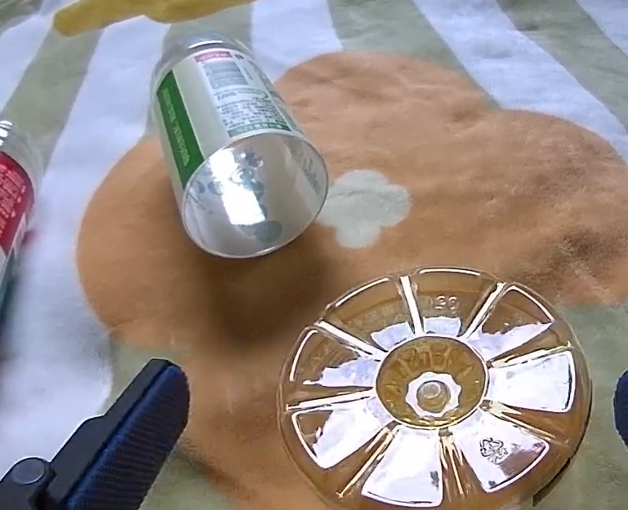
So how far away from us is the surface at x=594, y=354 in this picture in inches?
6.2 in

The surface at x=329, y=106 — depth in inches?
11.4 in

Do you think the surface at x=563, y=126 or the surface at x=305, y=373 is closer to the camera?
The surface at x=305, y=373

